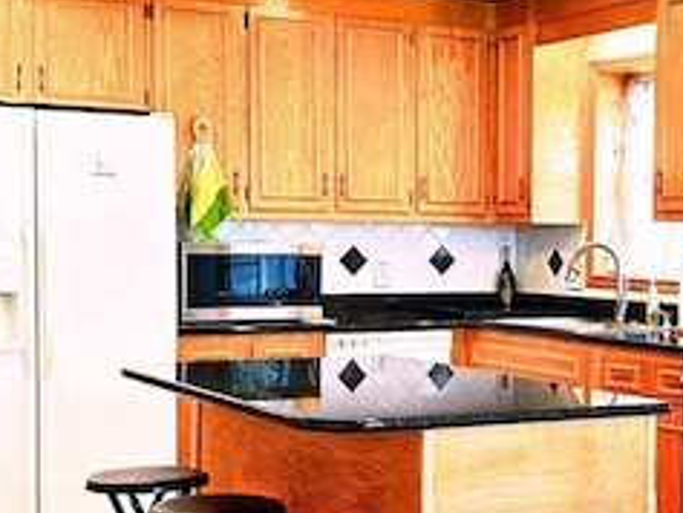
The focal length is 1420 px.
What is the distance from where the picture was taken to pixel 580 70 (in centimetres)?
655

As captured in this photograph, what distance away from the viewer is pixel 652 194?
577 cm

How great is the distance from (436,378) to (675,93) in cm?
225

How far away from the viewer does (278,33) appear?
6199mm

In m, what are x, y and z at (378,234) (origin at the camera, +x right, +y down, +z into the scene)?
(0.18, -0.10, 6.79)

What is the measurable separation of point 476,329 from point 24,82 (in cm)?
215

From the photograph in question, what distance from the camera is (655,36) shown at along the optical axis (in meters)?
5.76

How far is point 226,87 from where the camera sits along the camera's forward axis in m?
6.08

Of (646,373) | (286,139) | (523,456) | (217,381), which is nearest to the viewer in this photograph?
(523,456)

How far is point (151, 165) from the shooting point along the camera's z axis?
555cm

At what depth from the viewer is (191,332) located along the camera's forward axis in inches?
226

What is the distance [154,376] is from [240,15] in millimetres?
2622

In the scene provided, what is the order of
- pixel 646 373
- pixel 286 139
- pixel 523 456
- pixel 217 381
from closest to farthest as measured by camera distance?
1. pixel 523 456
2. pixel 217 381
3. pixel 646 373
4. pixel 286 139

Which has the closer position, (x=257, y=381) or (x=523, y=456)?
(x=523, y=456)

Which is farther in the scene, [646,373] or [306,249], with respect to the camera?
[306,249]

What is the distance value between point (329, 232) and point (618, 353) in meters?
1.82

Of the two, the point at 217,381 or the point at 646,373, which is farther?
the point at 646,373

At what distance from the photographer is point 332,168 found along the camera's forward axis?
250 inches

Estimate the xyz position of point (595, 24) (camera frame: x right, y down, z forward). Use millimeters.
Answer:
(1081, -987, 6024)

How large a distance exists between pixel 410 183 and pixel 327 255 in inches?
21.1

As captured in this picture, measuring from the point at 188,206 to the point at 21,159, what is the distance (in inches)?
32.5

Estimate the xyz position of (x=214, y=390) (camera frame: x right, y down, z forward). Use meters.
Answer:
(-0.30, 0.32, 3.45)

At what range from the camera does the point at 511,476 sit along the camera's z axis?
3.04 metres
